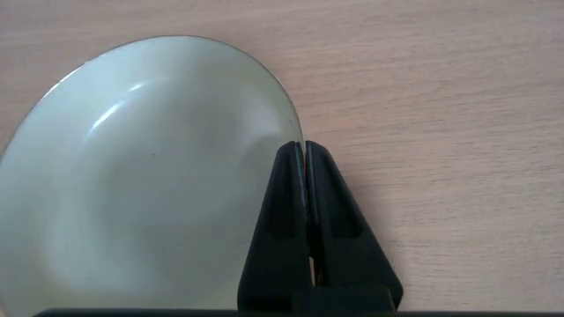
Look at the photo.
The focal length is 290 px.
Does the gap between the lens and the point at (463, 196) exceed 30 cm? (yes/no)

no

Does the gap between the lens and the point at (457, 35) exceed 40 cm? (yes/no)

no

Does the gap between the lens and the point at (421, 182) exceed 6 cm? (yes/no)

yes

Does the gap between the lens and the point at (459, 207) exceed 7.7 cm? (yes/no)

yes

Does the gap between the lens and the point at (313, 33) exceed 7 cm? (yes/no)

yes

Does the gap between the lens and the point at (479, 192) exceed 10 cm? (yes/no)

yes

